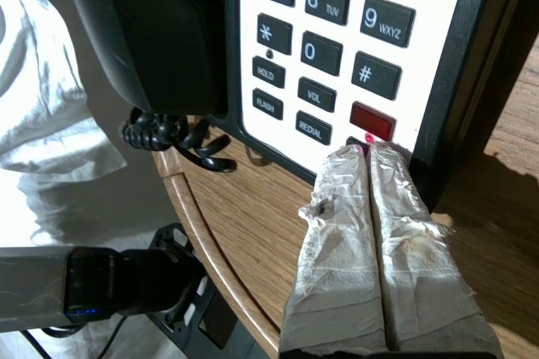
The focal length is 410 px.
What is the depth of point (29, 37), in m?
0.45
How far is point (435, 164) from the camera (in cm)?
12.1
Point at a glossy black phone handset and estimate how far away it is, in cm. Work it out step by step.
Position in the image: (158, 29)
Edge pixels: (88, 34), (225, 34)
Size in pixels = 225 - 88 = 137 px
Physical size ≈ 4.6 cm
Depth = focal length × physical size / size in pixels = 410 × 4.6 / 137 = 13.8 cm
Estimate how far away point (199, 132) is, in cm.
18.6
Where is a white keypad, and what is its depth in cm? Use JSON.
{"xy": [315, 79], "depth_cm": 13.5}
